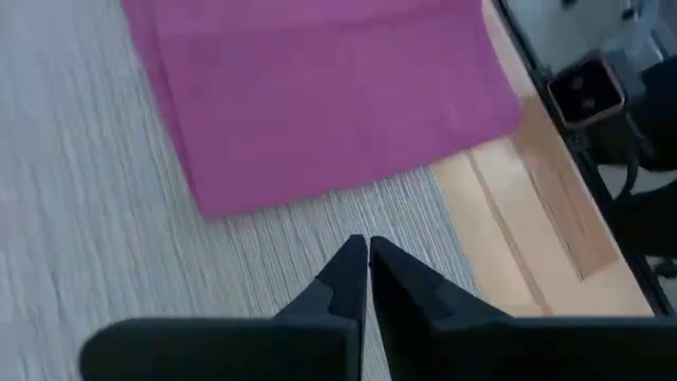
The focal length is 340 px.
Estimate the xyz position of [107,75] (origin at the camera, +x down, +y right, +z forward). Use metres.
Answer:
(-0.068, -0.135, 0.195)

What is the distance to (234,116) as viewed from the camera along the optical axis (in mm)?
208

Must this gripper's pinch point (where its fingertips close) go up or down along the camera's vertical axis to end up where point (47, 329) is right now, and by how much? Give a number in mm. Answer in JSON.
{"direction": "down", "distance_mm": 45}

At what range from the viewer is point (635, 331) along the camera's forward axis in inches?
1.36

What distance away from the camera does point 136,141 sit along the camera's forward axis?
0.191m

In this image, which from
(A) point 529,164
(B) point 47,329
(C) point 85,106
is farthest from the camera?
(A) point 529,164

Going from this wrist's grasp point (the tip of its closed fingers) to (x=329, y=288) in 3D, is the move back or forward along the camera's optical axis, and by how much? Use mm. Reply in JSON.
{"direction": "back", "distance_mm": 41}

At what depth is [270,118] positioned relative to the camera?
0.215 metres

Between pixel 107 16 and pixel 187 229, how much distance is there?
0.140 meters

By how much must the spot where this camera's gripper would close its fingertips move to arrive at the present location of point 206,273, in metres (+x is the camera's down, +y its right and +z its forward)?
(0.024, -0.082, 0.074)

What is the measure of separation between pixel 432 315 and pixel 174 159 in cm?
17.9

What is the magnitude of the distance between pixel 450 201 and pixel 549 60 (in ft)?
0.557

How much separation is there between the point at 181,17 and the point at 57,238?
0.148m

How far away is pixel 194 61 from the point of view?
210 millimetres

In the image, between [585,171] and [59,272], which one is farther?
[585,171]

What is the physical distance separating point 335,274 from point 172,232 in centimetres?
14.1

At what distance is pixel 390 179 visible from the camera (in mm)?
227

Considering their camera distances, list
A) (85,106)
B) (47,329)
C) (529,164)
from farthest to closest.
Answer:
(529,164)
(85,106)
(47,329)

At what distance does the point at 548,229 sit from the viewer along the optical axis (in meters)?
0.250

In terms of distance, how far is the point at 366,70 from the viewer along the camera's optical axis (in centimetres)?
24.4

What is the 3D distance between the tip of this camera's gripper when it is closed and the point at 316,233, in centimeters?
9.8

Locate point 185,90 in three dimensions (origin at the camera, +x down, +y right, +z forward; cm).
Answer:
(-6.2, -9.3, 20.4)

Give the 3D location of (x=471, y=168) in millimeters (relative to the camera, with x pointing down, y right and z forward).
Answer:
(-18, 93, 246)

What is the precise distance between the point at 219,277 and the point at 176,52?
13.9 cm

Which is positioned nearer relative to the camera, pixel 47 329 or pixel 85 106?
pixel 47 329

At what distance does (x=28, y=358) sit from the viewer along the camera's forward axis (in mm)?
155

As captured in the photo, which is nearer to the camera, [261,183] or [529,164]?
[261,183]
